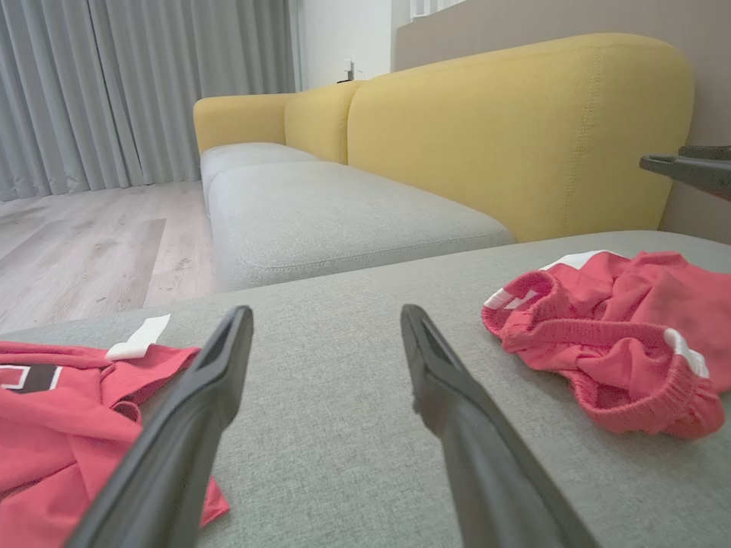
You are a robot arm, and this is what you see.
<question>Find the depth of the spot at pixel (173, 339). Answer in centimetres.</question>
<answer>30.6 centimetres</answer>
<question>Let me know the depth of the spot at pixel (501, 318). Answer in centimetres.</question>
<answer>30.3 centimetres</answer>
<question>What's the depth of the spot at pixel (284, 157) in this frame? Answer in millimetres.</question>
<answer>1687 millimetres</answer>
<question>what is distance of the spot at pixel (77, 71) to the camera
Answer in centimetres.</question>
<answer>262.2 centimetres</answer>
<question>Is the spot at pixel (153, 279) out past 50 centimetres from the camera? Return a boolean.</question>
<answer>true</answer>
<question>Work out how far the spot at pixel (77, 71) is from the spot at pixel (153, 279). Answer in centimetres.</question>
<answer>250.0 centimetres</answer>
